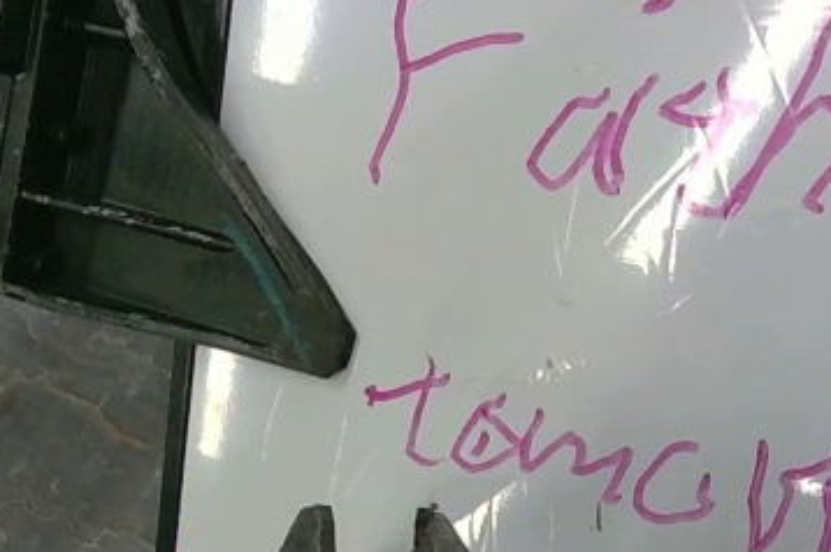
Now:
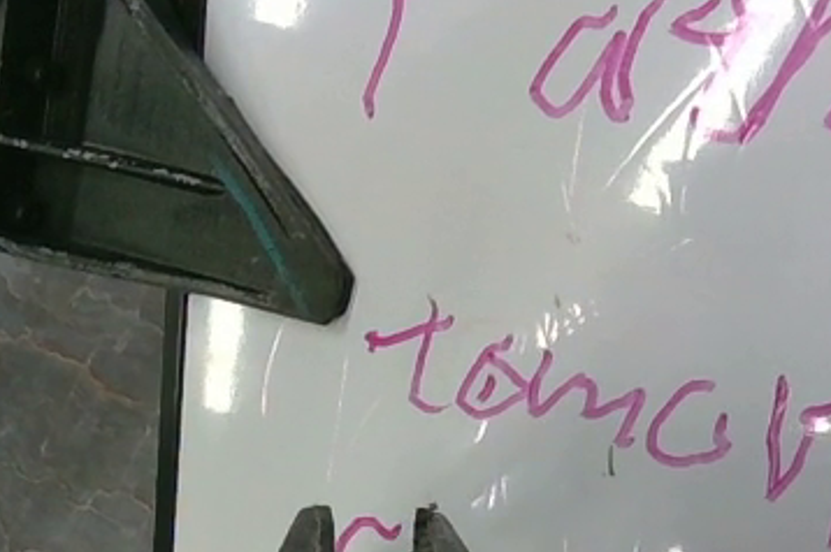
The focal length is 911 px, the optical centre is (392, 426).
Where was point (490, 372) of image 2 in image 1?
[484, 428]
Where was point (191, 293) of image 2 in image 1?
[199, 344]
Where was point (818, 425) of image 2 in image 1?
[797, 487]
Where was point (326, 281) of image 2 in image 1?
[329, 336]
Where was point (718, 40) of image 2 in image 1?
[703, 123]
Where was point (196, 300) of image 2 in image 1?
[203, 351]
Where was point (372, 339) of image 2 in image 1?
[371, 393]
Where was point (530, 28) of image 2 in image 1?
[528, 106]
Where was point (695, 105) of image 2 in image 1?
[681, 182]
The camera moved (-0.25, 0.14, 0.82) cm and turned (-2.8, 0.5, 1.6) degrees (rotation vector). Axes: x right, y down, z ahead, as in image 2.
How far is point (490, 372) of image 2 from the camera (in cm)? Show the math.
Match in image 1: (484, 428)
Lens distortion: small
Corrected for the turn = (484, 428) rotated by (2.8, -0.5, -1.6) degrees = (475, 381)
Disparity in x = 475 - 490 = -15 px
Pixels from centre = 475 - 392 = 83 px
Depth = (focal length * move right - pixels from centre * move ahead) / disparity = (911 * (-0.25) - 83 * 0.82) / (-15) = (-227.75 - 68.06) / (-15) = -295.81 / (-15) = 19.7 cm
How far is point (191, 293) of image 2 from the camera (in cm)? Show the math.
Match in image 1: (199, 344)
Lens distortion: small
Corrected for the turn = (199, 344) rotated by (2.8, -0.5, -1.6) degrees = (187, 304)
Disparity in y = 304 - 293 = 11 px
Pixels from centre = 304 - 426 = -122 px
Depth = (focal length * move down - pixels from centre * move ahead) / disparity = (911 * 0.14 - (-122) * 0.82) / 11 = (127.54 - (-100.04)) / 11 = 227.58 / 11 = 20.7 cm
